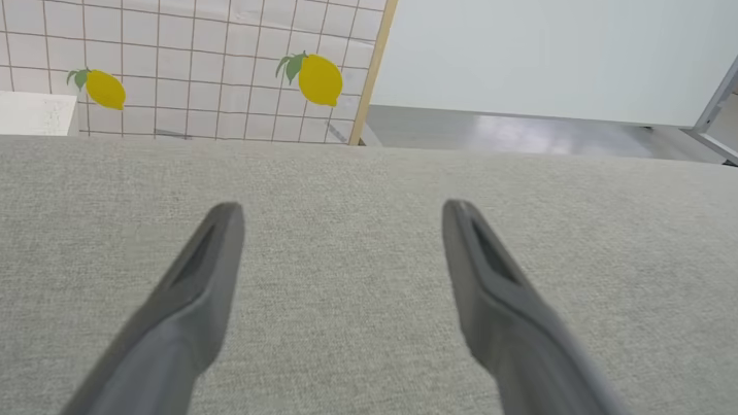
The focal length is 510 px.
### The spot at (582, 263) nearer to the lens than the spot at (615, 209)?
Yes.

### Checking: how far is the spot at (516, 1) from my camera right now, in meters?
1.053 m.

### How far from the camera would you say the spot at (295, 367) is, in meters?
0.183 m.

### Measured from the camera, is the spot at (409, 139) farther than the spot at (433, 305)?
Yes.

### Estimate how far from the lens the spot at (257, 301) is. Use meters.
0.203 m.

